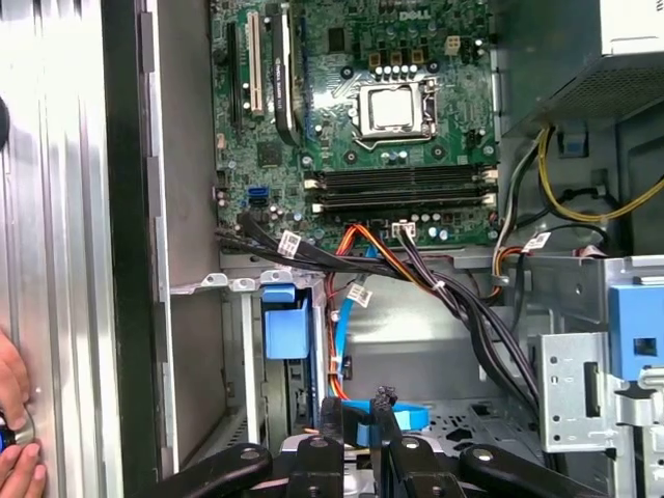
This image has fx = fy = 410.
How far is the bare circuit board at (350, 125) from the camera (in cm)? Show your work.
Physical span ≈ 24.4 cm
Opposite edges: (215, 125), (493, 125)
Apparent span = 493 - 215 = 278 px
Distance from the camera = focal length * physical span / apparent span = 410 * 24.4 / 278 = 36.0 cm
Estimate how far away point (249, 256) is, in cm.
37.1
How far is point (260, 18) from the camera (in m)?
0.358
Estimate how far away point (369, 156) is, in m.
0.357
